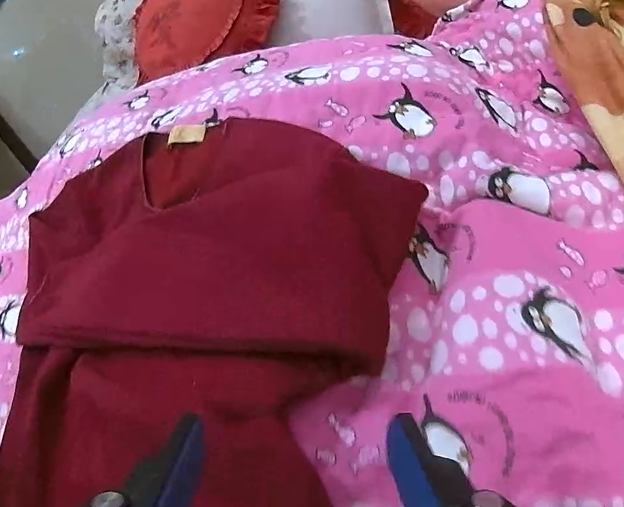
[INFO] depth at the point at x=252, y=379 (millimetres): 230
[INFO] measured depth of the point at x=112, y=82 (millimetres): 1015
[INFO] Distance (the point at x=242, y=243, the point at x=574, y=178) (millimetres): 265
